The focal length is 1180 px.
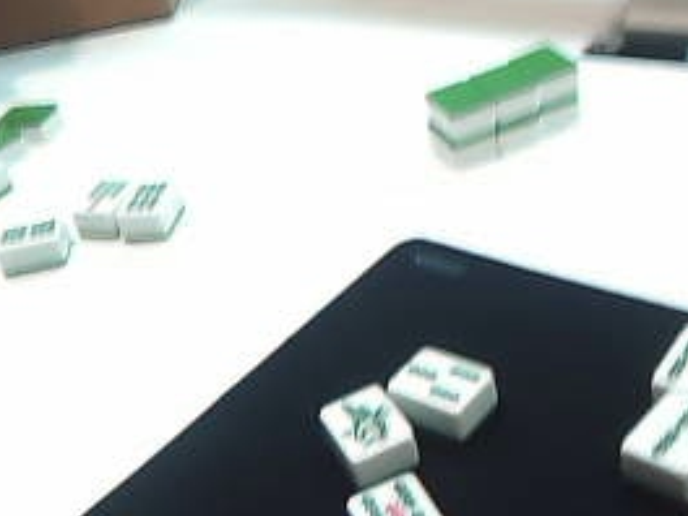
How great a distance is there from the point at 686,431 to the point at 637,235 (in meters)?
0.20

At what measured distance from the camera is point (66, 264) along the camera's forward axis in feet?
2.60

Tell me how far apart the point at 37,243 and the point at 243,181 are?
0.491 ft

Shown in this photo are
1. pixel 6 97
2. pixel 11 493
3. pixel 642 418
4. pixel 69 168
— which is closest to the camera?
pixel 642 418

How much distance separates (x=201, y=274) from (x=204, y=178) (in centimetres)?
12.9

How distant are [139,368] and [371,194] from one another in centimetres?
20.6

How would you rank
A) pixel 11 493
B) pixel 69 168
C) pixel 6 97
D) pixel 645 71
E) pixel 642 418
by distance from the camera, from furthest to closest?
pixel 6 97 → pixel 69 168 → pixel 645 71 → pixel 11 493 → pixel 642 418

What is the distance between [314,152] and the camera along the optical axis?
2.817 feet

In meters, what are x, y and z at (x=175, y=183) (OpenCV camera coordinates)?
(-0.122, -0.054, 0.858)

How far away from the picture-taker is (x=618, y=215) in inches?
27.98

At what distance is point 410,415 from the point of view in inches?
22.97

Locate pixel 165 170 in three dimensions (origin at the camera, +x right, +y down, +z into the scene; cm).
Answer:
(-13.3, -6.5, 88.2)

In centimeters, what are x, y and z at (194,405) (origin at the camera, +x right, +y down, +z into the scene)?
(-8.1, 8.0, 63.9)

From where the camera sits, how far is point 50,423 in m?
0.65

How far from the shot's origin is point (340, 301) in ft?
2.27

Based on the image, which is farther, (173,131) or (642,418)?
(173,131)

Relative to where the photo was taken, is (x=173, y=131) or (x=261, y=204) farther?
(x=173, y=131)

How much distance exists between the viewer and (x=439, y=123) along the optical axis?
0.79 metres

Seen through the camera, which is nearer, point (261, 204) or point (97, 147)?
point (261, 204)

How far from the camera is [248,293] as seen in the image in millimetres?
720

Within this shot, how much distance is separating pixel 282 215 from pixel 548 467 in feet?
1.01

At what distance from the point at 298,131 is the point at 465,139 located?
0.16 metres

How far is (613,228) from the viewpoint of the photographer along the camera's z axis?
2.299 ft
